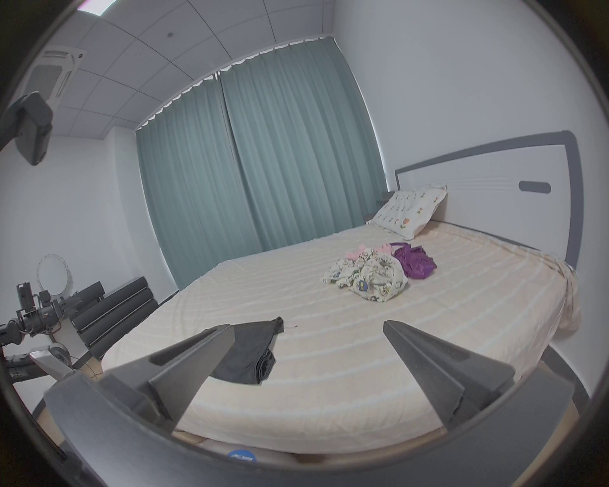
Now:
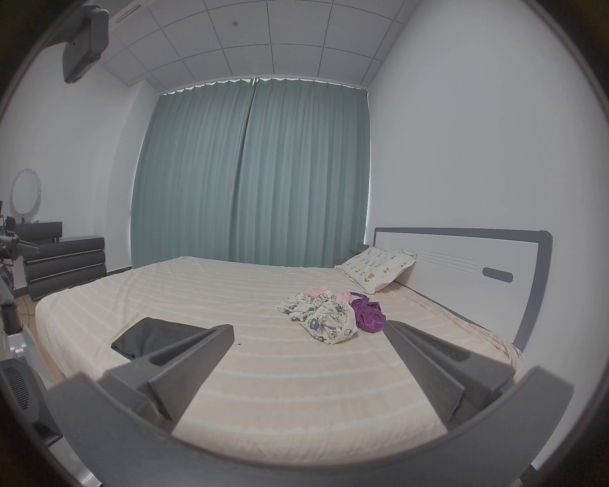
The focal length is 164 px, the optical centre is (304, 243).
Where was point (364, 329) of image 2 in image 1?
[414, 277]
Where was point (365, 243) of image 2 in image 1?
[390, 189]
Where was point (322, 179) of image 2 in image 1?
[323, 140]
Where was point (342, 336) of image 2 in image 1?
[394, 290]
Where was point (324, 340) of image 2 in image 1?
[376, 299]
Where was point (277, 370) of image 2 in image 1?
[338, 341]
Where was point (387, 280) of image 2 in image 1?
[424, 221]
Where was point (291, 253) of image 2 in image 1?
[320, 223]
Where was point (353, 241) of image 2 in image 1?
[377, 192]
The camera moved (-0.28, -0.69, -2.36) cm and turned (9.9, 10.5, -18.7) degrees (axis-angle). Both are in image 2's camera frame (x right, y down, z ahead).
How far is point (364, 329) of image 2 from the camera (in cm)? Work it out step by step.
Match in image 1: (414, 277)
Lens distortion: too large to triangulate
Estimated depth ≈ 58.1 cm
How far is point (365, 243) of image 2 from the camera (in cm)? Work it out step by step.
Match in image 1: (390, 189)
Lens distortion: too large to triangulate
Estimated depth ≈ 192.3 cm
